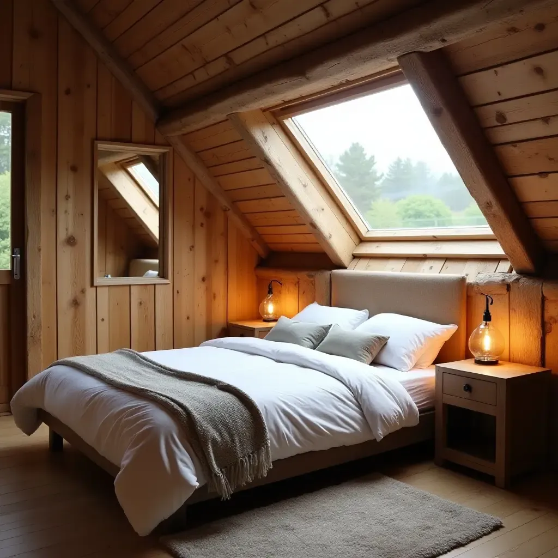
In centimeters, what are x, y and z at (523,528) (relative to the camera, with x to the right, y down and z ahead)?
(100, 102, 252)

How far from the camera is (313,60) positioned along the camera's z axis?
3123 mm

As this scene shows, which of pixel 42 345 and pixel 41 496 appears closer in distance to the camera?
pixel 41 496

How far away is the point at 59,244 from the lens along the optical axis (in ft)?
14.4

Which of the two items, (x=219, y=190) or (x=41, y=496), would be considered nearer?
(x=41, y=496)

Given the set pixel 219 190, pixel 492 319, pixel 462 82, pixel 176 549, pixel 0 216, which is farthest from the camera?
pixel 219 190

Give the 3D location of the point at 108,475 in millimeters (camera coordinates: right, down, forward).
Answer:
(-853, 981, 3074)

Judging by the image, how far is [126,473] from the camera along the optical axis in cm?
232

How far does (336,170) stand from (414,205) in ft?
2.04

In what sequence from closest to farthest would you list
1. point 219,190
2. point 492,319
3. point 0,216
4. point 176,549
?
point 176,549 < point 492,319 < point 0,216 < point 219,190

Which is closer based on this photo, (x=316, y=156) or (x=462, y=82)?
(x=462, y=82)

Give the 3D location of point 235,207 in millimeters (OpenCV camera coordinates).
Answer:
(-361, -597, 5133)

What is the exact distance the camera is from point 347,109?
12.8 feet

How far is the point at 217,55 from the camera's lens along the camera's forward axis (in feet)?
12.0

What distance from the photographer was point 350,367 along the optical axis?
317 cm

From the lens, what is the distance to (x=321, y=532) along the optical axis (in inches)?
96.9

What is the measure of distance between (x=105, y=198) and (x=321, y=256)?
172cm

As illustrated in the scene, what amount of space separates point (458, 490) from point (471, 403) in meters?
0.43

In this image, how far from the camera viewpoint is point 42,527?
2523mm

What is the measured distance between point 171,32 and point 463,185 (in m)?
1.99

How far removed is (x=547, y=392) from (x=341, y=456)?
113 centimetres

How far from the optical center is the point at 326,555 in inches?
89.8

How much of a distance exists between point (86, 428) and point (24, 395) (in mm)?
791
